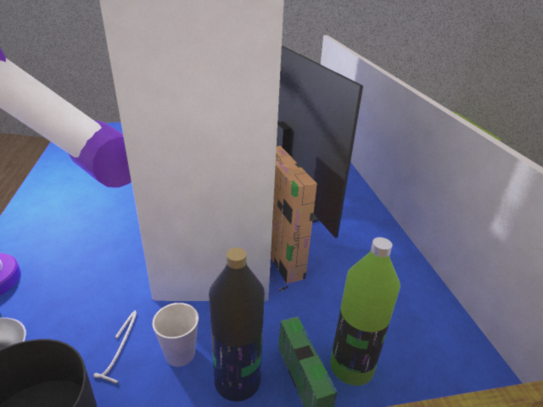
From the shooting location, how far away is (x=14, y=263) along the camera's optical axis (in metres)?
0.94

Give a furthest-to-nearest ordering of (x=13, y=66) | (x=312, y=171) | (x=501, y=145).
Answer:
(x=312, y=171)
(x=501, y=145)
(x=13, y=66)

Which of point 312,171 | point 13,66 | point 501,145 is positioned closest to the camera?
point 13,66

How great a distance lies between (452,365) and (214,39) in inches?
29.96

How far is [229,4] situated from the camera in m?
0.58

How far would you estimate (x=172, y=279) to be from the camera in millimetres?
869

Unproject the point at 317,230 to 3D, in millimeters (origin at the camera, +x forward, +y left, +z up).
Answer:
(1160, -137, -79)

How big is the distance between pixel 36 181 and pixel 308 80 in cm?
98.6

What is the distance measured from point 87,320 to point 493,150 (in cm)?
92.6

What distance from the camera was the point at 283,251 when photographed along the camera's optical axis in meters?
0.94

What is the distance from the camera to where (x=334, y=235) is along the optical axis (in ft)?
3.17

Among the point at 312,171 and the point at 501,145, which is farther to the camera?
the point at 312,171

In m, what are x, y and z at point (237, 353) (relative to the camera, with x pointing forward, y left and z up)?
(0.635, 0.056, -0.243)

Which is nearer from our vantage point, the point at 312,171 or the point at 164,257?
the point at 164,257

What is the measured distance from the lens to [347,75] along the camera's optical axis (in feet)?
5.00

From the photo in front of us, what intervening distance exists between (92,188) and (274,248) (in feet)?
2.27

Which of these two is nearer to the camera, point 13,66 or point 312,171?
point 13,66

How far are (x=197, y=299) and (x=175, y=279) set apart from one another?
0.08m

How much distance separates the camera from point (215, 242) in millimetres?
816

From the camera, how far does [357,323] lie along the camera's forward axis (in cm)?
66.0

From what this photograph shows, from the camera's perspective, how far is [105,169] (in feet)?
2.52

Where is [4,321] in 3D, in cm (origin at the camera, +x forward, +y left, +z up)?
(80.0, 54.5, -24.2)

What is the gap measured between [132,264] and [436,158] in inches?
32.25
